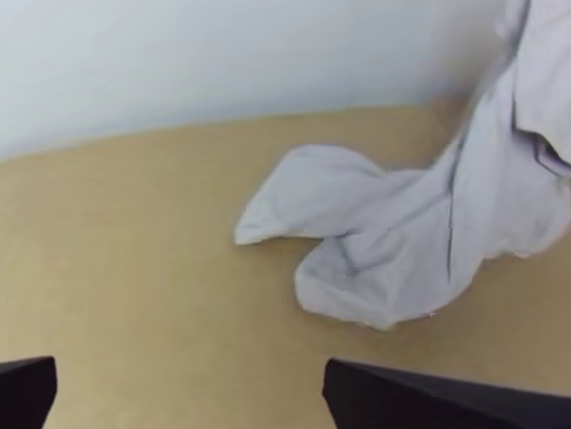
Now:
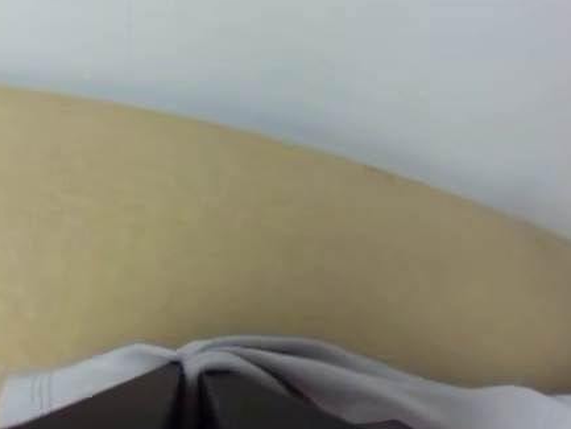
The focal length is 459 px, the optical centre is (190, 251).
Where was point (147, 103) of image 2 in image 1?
[89, 139]
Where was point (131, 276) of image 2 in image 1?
[113, 251]
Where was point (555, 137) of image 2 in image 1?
[416, 34]
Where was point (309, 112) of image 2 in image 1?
[203, 100]
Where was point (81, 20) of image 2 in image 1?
[23, 103]
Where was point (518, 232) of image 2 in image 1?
[410, 121]
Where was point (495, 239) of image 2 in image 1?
[384, 135]
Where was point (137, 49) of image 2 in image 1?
[68, 107]
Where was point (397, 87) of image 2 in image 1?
[260, 56]
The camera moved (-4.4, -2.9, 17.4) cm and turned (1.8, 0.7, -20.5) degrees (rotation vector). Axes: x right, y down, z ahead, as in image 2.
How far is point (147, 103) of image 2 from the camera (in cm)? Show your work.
Match in image 1: (89, 139)
Lens distortion: too large to triangulate
Depth by eye ≈ 43.2 cm
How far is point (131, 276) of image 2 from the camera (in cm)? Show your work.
Match in image 1: (113, 251)
Lens distortion: small
With the camera's turn undone = (113, 251) rotated by (-1.8, -0.7, 20.5) degrees = (110, 237)
Parallax in y = 237 − 276 = -39 px
Pixels from centre = 237 − 251 = -14 px
Depth = (focal length × move down − pixels from centre × move ahead) / parallax = (459 × (-2.9) − (-14) × 17.4) / (-39) = (-1331.1 − (-243.6)) / (-39) = -1087.5 / (-39) = 27.9 cm
